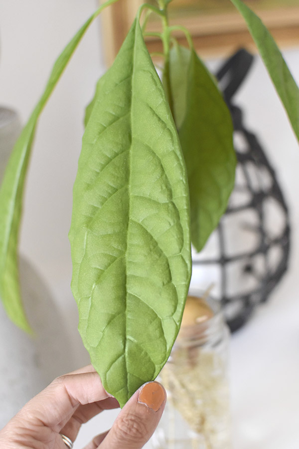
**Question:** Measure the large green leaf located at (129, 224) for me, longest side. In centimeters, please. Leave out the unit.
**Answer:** 18.0

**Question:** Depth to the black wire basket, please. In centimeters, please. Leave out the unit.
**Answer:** 66.2

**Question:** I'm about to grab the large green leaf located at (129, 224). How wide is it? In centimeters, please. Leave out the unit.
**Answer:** 5.3

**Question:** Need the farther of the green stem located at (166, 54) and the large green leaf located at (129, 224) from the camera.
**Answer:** green stem

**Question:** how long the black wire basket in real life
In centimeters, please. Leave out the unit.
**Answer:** 26.1

